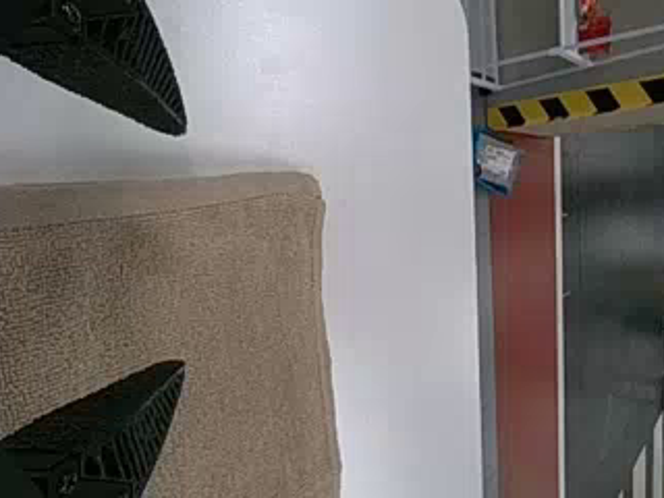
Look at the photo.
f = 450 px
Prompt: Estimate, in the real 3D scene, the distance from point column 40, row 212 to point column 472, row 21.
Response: 1965 mm

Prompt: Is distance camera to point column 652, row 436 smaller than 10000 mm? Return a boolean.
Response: True

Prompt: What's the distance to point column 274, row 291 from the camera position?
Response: 267 mm

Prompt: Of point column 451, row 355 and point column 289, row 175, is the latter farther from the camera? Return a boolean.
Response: False

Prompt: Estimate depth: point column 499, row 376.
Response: 2241 mm

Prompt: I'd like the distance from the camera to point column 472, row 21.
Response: 1784 mm

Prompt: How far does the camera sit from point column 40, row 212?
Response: 185 mm

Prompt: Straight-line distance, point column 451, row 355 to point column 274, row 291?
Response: 221 mm

